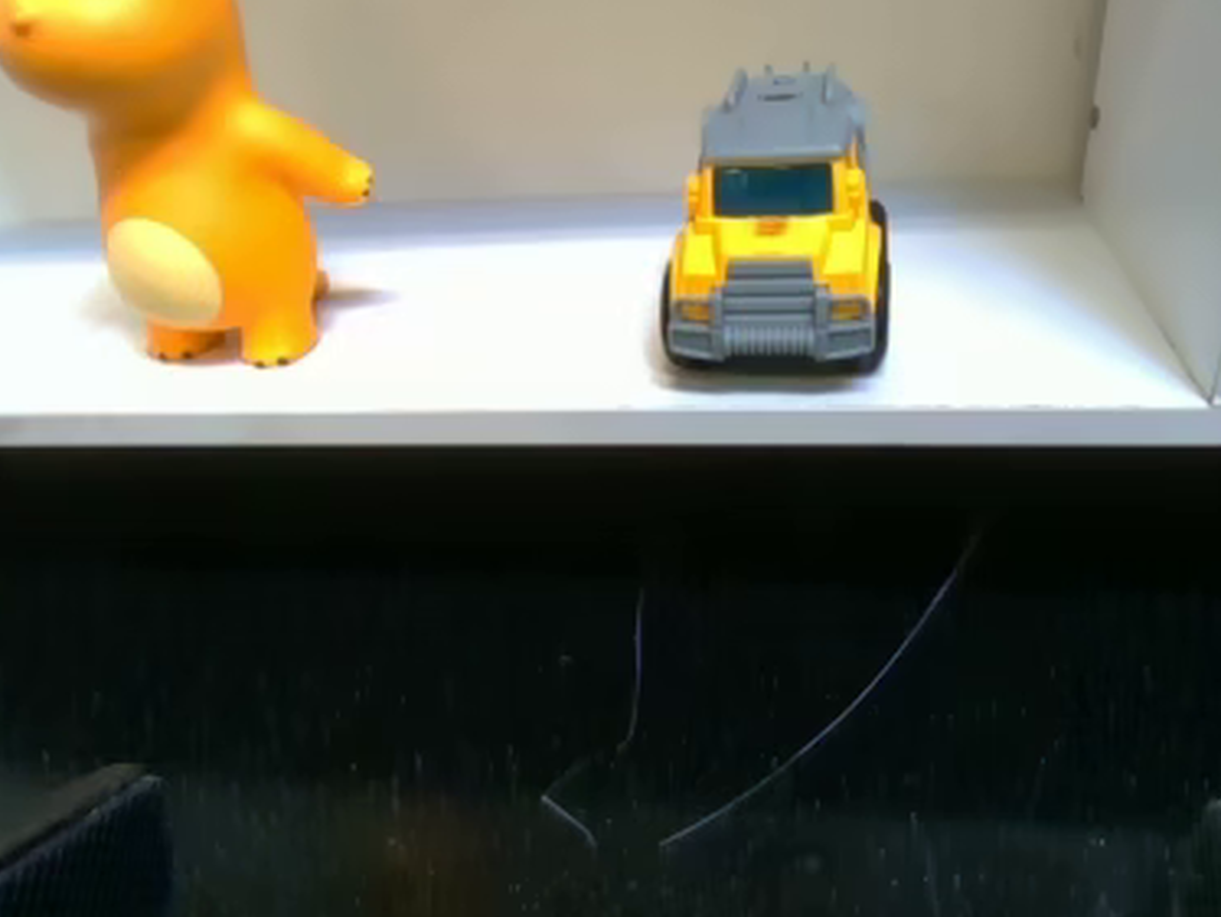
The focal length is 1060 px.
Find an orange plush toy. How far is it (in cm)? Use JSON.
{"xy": [115, 31], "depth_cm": 28.7}
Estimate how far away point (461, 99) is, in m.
0.46
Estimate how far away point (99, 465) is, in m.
0.49
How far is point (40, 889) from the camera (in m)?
0.08
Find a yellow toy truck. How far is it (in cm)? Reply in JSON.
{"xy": [778, 275], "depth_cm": 28.1}
